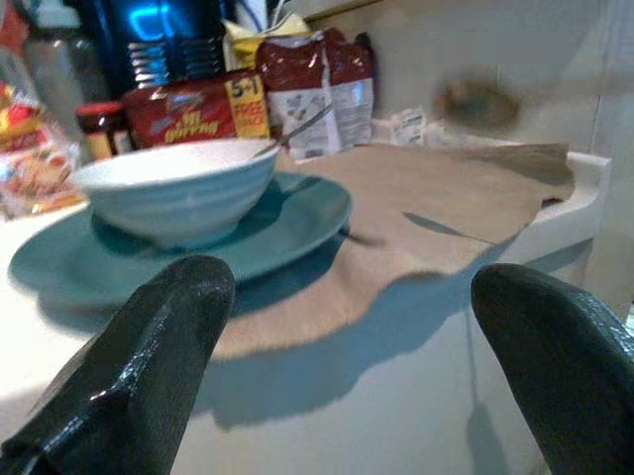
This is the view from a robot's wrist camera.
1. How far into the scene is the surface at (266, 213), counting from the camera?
13.5 in
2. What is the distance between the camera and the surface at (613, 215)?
13.9 in
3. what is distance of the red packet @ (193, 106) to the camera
20.3 in
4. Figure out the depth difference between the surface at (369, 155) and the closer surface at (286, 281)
11.4 in
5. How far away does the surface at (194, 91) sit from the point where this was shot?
20.2 in
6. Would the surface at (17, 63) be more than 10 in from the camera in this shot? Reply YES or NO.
YES
